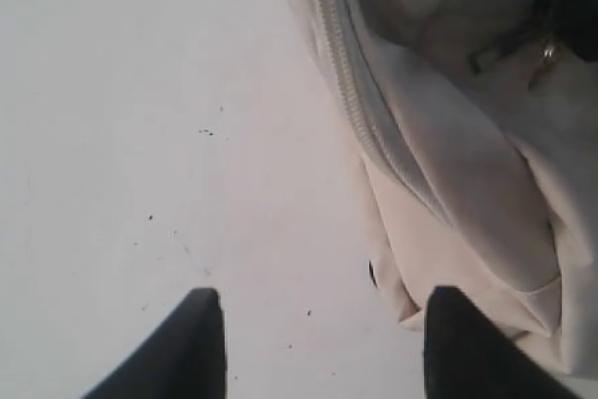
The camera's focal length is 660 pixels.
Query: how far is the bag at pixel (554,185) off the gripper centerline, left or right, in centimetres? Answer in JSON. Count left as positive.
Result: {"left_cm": -7.5}
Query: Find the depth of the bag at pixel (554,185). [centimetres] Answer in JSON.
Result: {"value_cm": 21.2}
